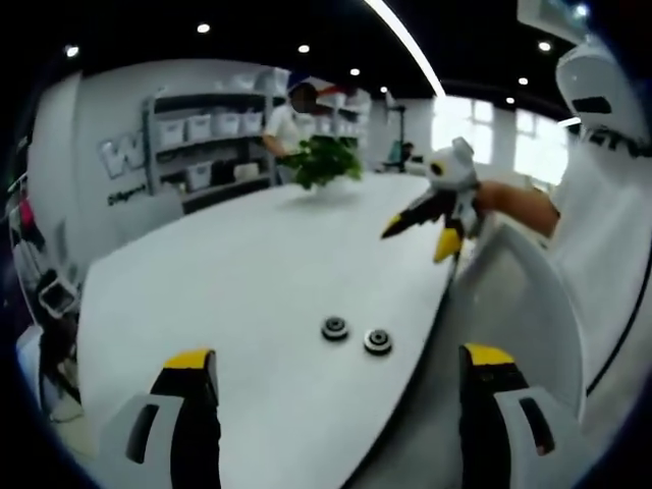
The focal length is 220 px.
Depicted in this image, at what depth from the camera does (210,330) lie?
323mm

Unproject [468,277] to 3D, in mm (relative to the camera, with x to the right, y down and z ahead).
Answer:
(251, 49, 348)

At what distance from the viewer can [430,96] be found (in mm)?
3753

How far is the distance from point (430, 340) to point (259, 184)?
10.025 ft

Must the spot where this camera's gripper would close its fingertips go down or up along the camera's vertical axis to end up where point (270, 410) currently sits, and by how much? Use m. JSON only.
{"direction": "down", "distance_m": 0.140}

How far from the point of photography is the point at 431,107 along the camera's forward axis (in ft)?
12.69

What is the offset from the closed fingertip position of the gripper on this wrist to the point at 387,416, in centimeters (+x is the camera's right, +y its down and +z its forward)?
(6.2, 14.1, 8.6)

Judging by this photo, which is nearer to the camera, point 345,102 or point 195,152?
point 195,152

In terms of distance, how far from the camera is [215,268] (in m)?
0.51

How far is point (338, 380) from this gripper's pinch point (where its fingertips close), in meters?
0.18

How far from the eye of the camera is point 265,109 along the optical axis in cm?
213.5

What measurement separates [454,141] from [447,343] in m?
0.31

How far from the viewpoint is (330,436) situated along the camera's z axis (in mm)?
181

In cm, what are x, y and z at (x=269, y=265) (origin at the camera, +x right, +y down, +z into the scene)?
(-15.7, 3.5, 51.9)

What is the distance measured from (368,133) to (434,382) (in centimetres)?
528.3

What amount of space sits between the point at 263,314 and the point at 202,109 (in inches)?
107.08

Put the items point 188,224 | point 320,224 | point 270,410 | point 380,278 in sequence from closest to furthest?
point 270,410 < point 380,278 < point 320,224 < point 188,224

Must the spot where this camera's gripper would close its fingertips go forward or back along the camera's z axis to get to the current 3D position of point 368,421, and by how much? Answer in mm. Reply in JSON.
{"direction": "forward", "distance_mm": 83}

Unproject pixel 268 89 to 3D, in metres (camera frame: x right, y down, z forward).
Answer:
(-0.779, -1.945, 1.992)

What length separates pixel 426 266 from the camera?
0.49 metres

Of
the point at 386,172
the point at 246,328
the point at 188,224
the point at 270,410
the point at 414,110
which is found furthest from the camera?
the point at 414,110

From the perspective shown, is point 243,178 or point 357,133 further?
point 357,133

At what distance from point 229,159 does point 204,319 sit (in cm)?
272.0

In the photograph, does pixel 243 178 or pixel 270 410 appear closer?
pixel 270 410

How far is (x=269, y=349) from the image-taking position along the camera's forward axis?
0.30m

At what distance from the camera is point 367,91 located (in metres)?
4.09

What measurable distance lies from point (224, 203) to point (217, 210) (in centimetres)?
13.6
